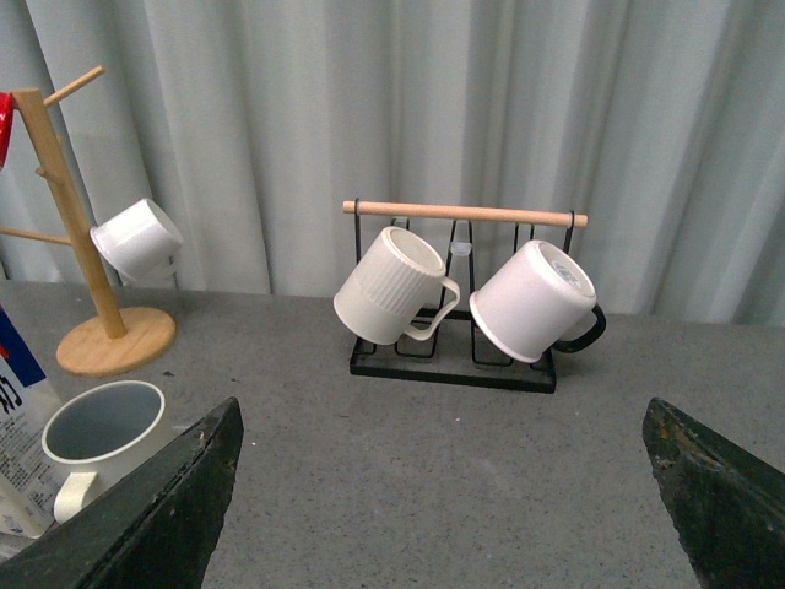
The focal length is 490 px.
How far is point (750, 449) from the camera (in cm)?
45.3
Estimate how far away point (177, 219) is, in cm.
66.5
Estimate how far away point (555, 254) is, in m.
0.469
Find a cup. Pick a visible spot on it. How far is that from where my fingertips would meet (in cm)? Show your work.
Where the fingertips would meet: pixel (431, 410), depth ≈ 10.0 cm
Cup: pixel (401, 270), depth ≈ 45.7 cm
Ahead = object depth − fingertip depth = 45.7 − 10.0 = 35.7 cm
Right of the fingertips ≈ 0.0 cm
Down from the fingertips ≈ -5.0 cm
Straight-line distance = √(ahead² + right² + down²) = √(35.7² + 0.0² + (-5.0)²) = 36.0 cm
